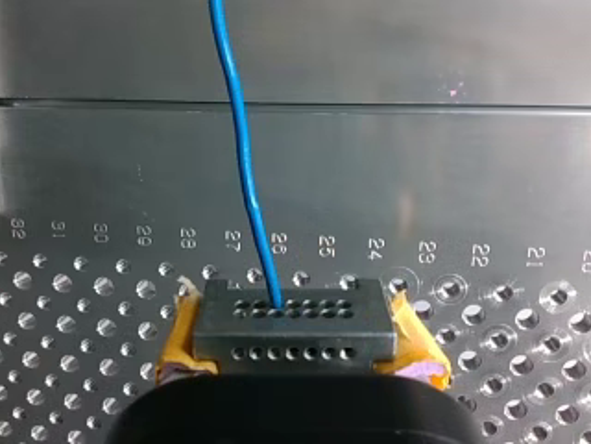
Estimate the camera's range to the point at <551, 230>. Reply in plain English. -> Looking through the camera, the point at <551, 230> is about 0.212m away.
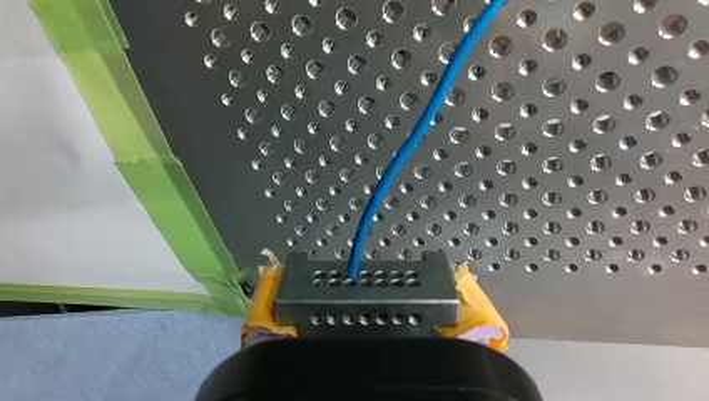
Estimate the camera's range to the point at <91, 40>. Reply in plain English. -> Looking through the camera, the point at <91, 40> is about 0.249m away.
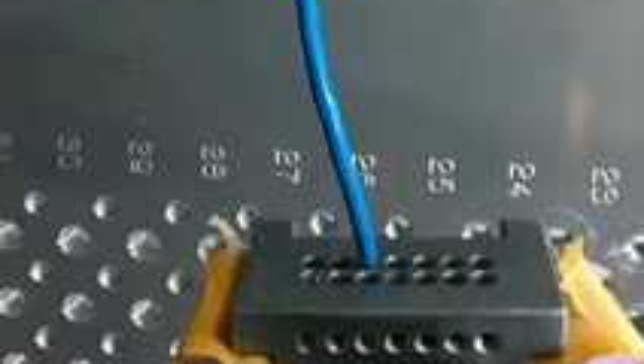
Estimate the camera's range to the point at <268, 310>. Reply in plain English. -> Looking through the camera, the point at <268, 310> is about 0.118m away.
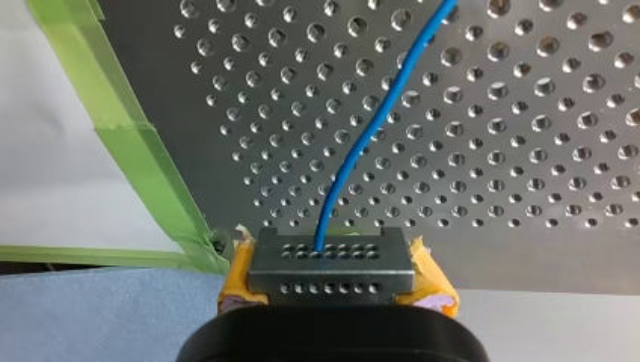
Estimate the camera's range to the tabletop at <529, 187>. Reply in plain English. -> Looking through the camera, the tabletop at <529, 187> is about 0.255m away.
